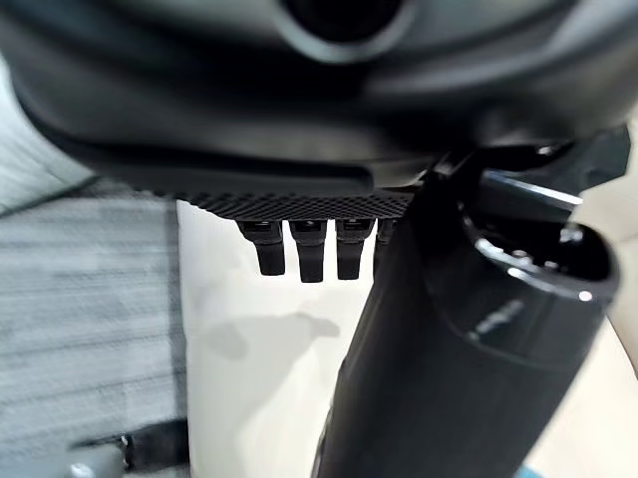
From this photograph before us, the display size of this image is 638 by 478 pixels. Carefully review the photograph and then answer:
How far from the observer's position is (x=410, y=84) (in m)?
0.048

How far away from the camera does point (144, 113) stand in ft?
0.174

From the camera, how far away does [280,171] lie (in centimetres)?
6.6

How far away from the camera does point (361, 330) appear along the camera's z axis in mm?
87

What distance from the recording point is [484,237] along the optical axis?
0.060 m

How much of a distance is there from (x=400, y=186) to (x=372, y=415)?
59 millimetres

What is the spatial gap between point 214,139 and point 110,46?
20 mm

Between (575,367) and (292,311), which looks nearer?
(575,367)

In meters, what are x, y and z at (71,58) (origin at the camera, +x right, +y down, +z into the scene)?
(-0.039, -0.028, 0.044)

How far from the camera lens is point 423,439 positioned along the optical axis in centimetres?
7.1

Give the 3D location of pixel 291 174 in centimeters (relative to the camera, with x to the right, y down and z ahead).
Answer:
(-0.9, -1.7, 6.7)

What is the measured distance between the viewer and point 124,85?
4.8cm

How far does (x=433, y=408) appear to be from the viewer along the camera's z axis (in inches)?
2.65

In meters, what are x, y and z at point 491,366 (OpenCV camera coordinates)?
(0.031, 0.023, 0.059)

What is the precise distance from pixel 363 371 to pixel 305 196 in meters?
0.050

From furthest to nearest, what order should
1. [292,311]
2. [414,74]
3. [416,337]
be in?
[292,311] → [416,337] → [414,74]

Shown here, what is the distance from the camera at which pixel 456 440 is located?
67 mm

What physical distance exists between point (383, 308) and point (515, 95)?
0.168 ft

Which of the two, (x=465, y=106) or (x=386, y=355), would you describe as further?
(x=386, y=355)

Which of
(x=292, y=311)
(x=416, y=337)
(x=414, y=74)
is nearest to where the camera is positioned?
(x=414, y=74)

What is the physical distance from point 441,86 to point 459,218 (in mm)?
25

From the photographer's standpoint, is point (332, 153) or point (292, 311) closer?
point (332, 153)
